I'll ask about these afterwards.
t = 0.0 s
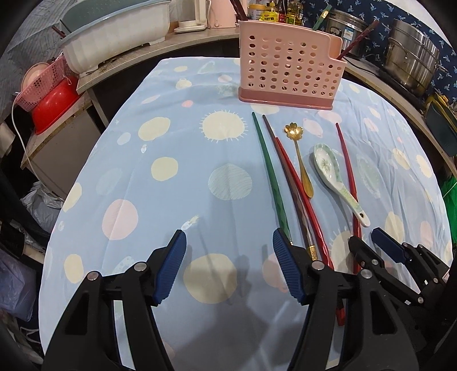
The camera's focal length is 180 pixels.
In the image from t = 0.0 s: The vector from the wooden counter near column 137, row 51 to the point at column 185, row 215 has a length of 0.596 metres.
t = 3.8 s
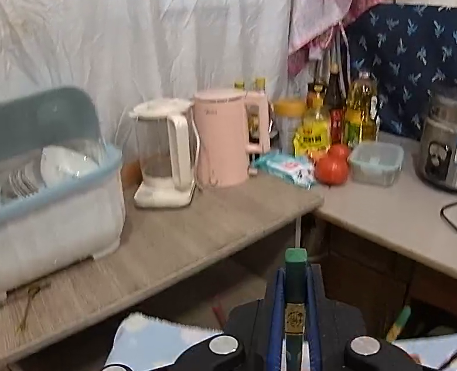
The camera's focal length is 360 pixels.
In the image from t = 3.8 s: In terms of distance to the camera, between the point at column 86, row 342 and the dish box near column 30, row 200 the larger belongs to the point at column 86, row 342.
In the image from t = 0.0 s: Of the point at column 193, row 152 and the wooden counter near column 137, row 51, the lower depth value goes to the point at column 193, row 152.
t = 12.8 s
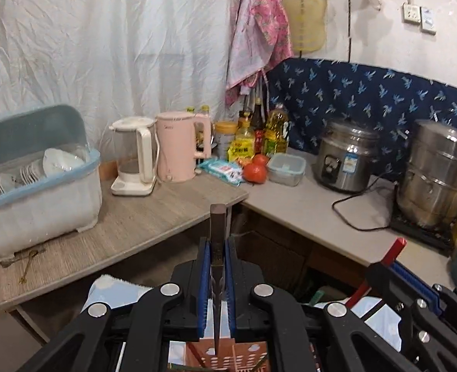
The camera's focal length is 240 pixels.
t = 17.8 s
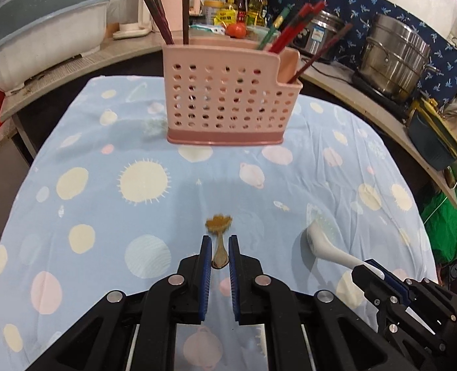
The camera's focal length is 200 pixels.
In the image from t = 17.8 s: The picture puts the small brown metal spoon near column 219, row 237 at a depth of 0.206 metres.
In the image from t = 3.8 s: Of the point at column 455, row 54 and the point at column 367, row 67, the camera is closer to the point at column 455, row 54.
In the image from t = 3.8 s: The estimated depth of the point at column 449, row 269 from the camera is 0.610 metres.
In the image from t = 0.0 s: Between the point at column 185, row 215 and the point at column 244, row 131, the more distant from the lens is the point at column 244, row 131.
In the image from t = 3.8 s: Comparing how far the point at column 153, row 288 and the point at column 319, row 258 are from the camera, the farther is the point at column 319, row 258.
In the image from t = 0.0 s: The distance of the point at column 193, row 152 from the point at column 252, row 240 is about 0.128 metres.
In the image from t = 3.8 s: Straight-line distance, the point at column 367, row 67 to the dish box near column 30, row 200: 1.257 metres.
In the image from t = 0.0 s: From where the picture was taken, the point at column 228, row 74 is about 0.341 metres away.
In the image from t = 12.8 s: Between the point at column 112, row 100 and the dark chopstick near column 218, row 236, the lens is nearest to the dark chopstick near column 218, row 236.
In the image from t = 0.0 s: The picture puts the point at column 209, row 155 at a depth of 0.215 metres.
